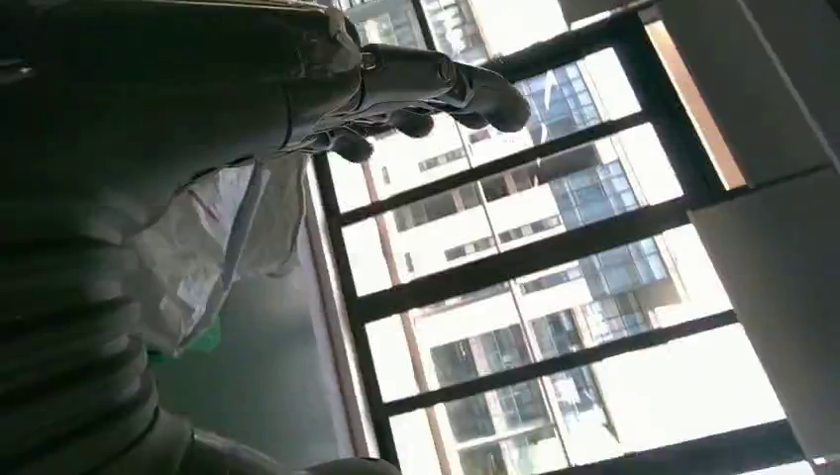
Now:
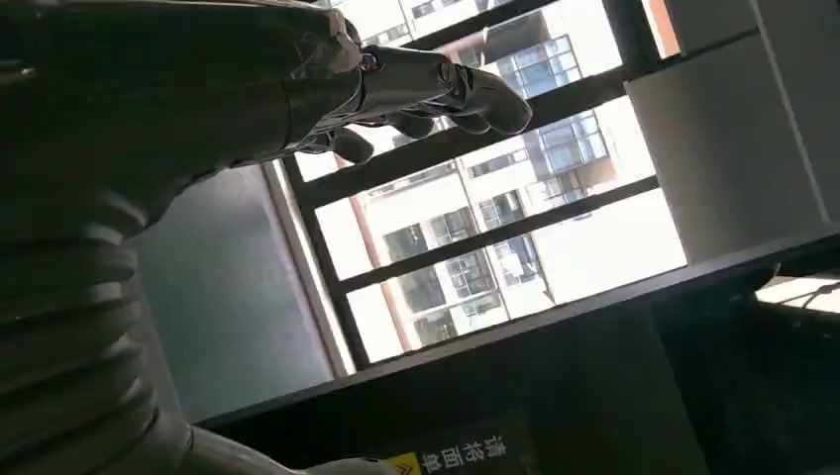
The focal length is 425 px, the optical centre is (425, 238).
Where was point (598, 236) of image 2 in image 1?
[668, 369]
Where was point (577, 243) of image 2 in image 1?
[644, 376]
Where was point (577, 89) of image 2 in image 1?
[634, 216]
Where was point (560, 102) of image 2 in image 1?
[616, 228]
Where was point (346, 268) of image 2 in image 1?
[391, 390]
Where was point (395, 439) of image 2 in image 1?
out of view
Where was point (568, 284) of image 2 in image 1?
[635, 423]
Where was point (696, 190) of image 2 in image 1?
[781, 325]
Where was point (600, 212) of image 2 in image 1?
[668, 342]
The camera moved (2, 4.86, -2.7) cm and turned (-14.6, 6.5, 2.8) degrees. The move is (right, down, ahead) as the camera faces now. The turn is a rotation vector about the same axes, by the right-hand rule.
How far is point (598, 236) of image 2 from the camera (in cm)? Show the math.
In image 1: (668, 369)
Lens distortion: small
With the camera's turn undone = (668, 369) rotated by (14.6, -6.5, -2.8) degrees = (603, 243)
Parallax in y = 243 - 236 = 7 px, too small to triangulate
Depth by eye ≈ 229.7 cm
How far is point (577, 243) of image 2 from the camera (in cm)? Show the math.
In image 1: (644, 376)
Lens distortion: small
With the camera's turn undone = (644, 376) rotated by (14.6, -6.5, -2.8) degrees = (581, 251)
Parallax in y = 251 - 243 = 8 px, too small to triangulate
Depth by eye ≈ 231.7 cm
